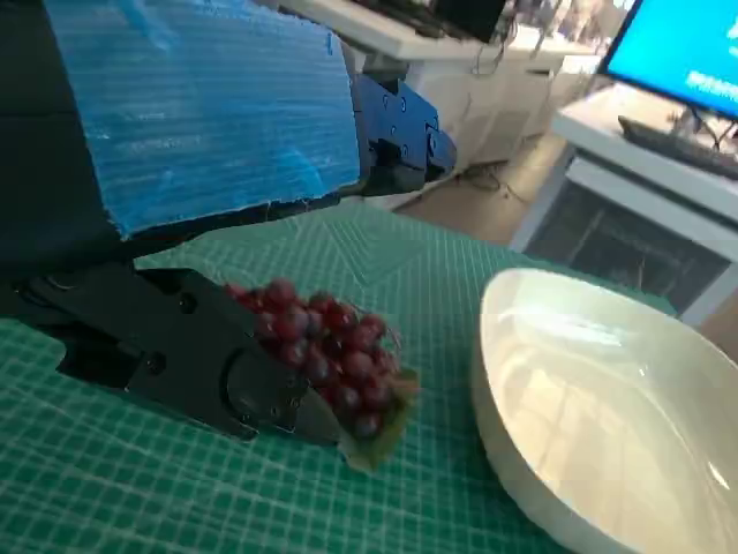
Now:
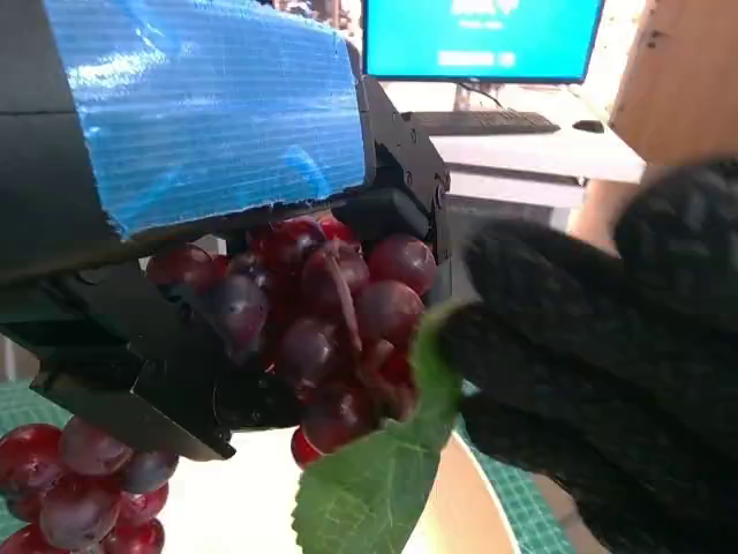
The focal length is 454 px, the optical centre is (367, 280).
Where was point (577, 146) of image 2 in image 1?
out of view
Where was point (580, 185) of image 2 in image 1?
out of view
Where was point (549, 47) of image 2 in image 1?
out of view
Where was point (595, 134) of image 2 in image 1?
out of view
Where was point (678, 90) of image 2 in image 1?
out of view
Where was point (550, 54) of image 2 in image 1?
out of view
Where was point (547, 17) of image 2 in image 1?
out of view
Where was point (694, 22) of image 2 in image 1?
out of view
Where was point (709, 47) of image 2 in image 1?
out of view
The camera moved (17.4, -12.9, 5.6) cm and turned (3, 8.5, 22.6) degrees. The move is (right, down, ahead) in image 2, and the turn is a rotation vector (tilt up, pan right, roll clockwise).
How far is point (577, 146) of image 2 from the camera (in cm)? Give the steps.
In image 1: out of view, so can't triangulate
Depth by eye ~ 118.6 cm
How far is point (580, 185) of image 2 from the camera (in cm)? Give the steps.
In image 1: out of view, so can't triangulate
Depth by eye ~ 118.6 cm
